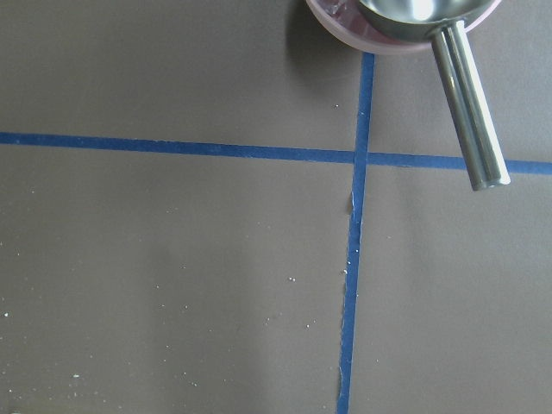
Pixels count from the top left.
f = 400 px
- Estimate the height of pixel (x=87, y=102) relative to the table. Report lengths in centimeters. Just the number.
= 0.0
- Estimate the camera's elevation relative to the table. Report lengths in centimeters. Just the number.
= 33.2
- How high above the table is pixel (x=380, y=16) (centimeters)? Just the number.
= 9.3
